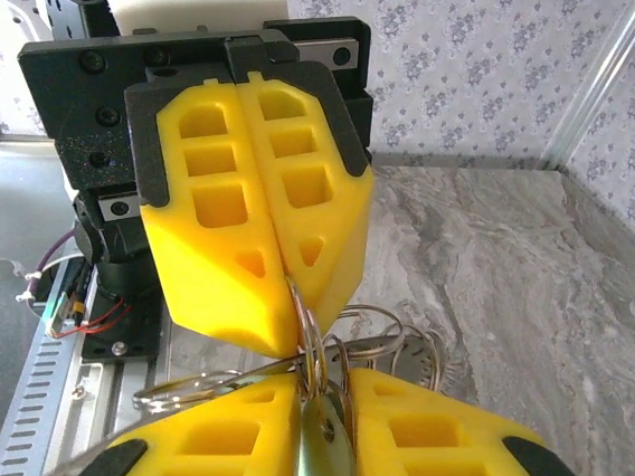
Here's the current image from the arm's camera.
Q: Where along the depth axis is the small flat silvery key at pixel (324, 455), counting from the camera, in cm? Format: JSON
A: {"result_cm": 9.2}
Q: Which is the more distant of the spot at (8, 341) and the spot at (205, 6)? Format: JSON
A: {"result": "spot at (8, 341)"}
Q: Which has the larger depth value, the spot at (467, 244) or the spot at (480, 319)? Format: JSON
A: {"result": "spot at (467, 244)"}
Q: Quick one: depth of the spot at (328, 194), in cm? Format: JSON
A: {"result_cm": 9.7}
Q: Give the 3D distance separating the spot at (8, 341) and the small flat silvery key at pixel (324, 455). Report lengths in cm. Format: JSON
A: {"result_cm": 45.4}
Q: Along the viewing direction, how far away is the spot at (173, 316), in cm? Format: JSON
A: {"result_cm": 10.4}
